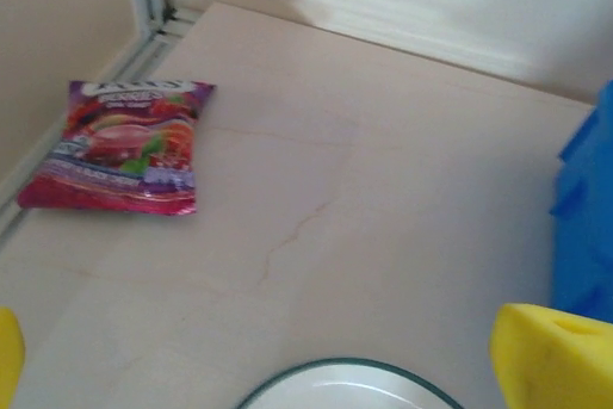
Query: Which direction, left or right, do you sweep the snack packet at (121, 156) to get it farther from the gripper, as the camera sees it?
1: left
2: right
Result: 1: left
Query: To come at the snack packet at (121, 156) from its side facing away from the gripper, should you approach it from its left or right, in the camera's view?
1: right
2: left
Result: 2: left
